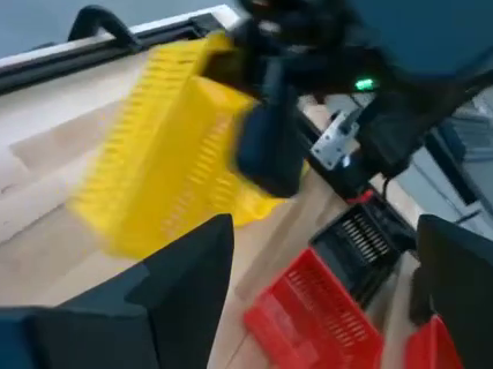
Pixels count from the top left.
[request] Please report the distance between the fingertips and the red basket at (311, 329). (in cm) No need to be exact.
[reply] 40 centimeters in a straight line.
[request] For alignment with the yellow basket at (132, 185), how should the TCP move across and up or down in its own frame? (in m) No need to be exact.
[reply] It's 0.11 meters left and 0.03 meters down in the gripper's frame.
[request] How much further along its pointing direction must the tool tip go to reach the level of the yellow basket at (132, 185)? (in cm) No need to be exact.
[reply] 11 centimeters ahead.
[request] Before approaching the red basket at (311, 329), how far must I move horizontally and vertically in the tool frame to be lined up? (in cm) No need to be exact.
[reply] Aligning the claw with the red basket at (311, 329) in the gripper's frame takes 1 centimeter right and 29 centimeters down.
